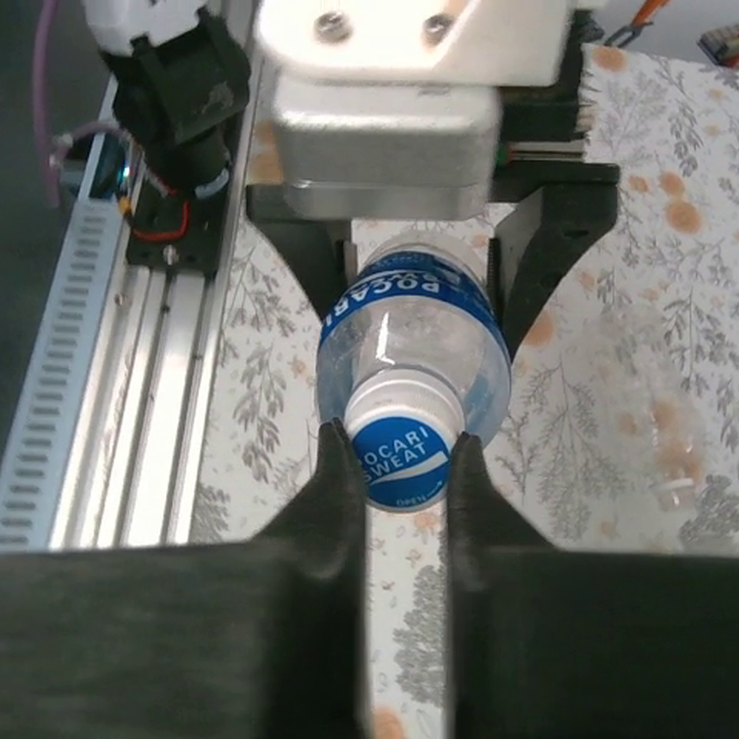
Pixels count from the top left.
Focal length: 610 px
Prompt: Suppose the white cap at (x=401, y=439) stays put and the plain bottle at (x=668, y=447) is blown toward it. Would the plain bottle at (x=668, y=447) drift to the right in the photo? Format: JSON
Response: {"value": "no"}

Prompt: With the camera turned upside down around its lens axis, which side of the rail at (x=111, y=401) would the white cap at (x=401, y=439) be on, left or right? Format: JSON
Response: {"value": "left"}

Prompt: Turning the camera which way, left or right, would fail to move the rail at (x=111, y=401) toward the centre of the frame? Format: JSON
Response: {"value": "right"}

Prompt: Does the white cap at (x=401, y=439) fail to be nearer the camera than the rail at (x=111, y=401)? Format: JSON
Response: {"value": "no"}

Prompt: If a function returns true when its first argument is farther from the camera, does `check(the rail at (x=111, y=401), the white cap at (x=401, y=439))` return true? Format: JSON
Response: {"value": "yes"}

